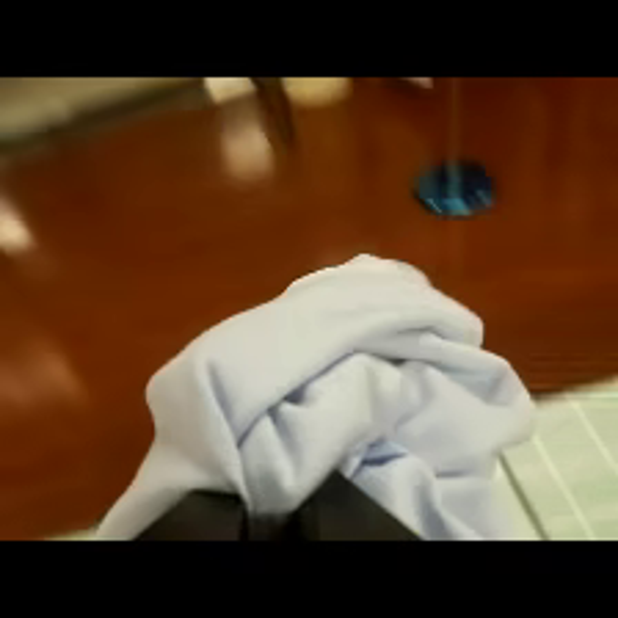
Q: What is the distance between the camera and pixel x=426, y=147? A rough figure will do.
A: 36 inches, roughly.
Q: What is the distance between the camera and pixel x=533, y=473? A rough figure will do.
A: 22 inches, roughly.
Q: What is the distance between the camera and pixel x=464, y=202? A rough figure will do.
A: 32 inches, roughly.
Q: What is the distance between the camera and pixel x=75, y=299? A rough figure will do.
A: 32 inches, roughly.
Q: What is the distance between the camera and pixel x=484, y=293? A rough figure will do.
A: 28 inches, roughly.
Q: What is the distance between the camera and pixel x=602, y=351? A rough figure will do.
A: 25 inches, roughly.
